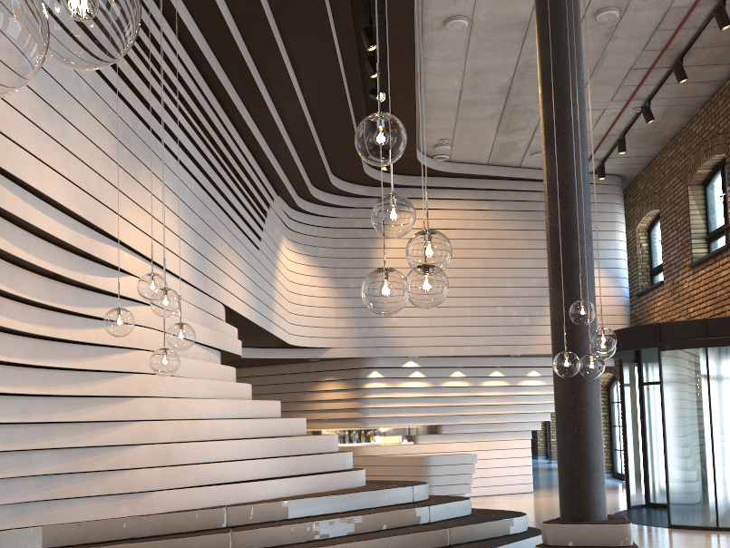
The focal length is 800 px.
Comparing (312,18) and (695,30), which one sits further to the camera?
(695,30)

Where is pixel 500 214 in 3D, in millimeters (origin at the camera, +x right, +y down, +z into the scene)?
(2518, -1092, 15097)

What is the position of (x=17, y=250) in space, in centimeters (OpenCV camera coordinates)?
(-191, -12, 445)

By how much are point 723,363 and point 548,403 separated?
6291mm

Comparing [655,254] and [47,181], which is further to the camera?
[655,254]

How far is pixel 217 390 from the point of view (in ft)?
23.7

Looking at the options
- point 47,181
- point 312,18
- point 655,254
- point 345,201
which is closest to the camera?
point 47,181

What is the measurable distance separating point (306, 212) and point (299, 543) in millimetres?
8327

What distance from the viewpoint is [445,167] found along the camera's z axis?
47.6 feet

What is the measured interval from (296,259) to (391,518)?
7274 mm

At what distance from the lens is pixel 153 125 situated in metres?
6.65

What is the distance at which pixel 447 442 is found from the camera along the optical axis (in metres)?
15.4

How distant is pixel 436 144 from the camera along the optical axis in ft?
45.0

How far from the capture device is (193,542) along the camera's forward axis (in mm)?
5933

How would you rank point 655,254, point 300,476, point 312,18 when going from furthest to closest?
1. point 655,254
2. point 312,18
3. point 300,476

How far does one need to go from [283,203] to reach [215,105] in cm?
426

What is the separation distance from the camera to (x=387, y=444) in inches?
599

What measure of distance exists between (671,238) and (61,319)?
11216 millimetres

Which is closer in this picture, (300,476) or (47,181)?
(47,181)

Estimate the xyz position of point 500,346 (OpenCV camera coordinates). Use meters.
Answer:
(2.48, 1.33, 14.64)

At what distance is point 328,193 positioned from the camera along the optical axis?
14.3 metres

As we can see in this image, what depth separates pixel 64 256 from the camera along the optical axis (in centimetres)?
507

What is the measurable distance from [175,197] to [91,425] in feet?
7.52
